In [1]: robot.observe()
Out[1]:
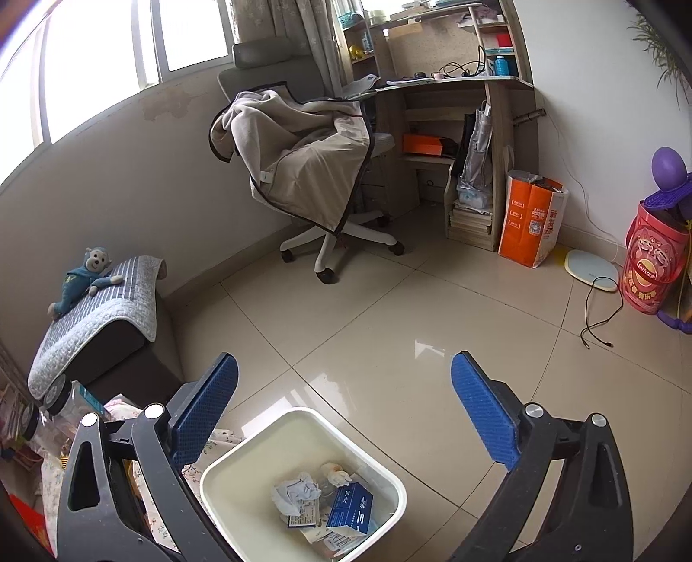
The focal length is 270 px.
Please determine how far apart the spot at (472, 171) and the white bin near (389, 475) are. 38.1 in
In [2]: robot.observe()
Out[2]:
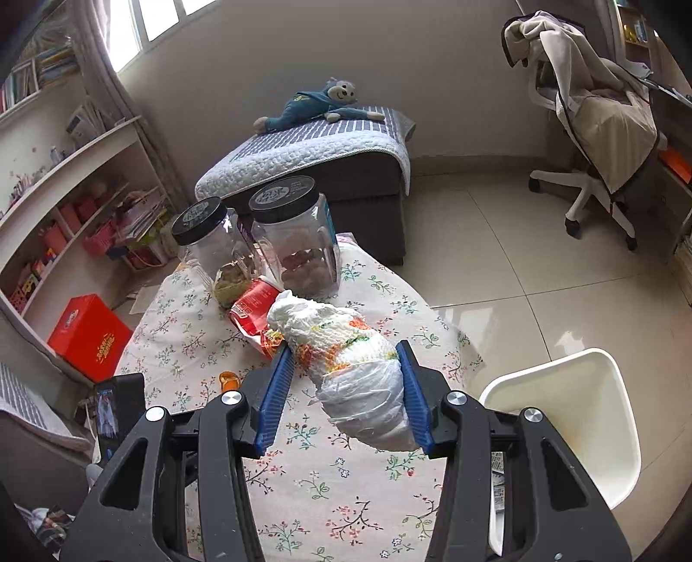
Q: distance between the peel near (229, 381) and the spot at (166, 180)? 51.3 in
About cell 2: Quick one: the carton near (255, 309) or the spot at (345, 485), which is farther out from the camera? the carton near (255, 309)
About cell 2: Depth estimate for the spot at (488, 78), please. 30.1 in
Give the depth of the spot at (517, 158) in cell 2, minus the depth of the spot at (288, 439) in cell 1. 25.6 in
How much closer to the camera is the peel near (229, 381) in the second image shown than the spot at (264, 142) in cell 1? 17.4 in
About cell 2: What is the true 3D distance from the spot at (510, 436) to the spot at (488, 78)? 50.7 in
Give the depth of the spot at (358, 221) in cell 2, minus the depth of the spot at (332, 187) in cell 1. -5.0 in
